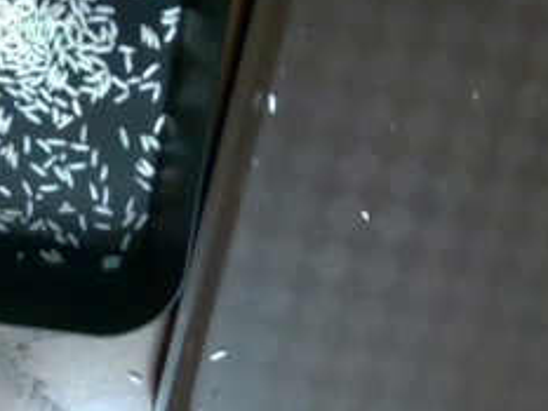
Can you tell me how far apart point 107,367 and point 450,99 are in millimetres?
153

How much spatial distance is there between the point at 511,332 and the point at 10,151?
19.4 cm

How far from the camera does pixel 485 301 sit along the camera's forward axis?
299mm

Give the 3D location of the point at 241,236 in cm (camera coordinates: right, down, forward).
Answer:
(-1.2, 1.1, 27.2)

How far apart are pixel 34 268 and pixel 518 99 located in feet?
0.582

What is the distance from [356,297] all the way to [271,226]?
41 millimetres

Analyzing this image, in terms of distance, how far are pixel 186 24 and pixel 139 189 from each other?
0.057 metres

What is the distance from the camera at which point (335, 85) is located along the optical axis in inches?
10.58

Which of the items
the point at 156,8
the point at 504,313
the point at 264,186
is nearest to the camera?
the point at 156,8

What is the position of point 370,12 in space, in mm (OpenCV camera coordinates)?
(31, -64, 266)

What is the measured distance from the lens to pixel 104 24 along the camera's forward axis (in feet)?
0.806

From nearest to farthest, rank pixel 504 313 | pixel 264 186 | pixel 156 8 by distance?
pixel 156 8, pixel 264 186, pixel 504 313

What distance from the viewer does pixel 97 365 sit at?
0.894 feet

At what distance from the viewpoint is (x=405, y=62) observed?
0.273m

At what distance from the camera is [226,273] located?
10.76 inches

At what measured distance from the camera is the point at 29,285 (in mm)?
249

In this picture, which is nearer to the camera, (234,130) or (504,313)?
(234,130)

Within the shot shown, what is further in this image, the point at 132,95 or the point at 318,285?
the point at 318,285

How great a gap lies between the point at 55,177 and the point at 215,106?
5.9 cm

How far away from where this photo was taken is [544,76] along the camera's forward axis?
0.938 ft

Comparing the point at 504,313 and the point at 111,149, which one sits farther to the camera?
the point at 504,313

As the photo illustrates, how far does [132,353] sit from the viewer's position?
0.275 m

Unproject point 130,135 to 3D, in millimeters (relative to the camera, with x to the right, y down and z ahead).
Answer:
(-49, -24, 255)
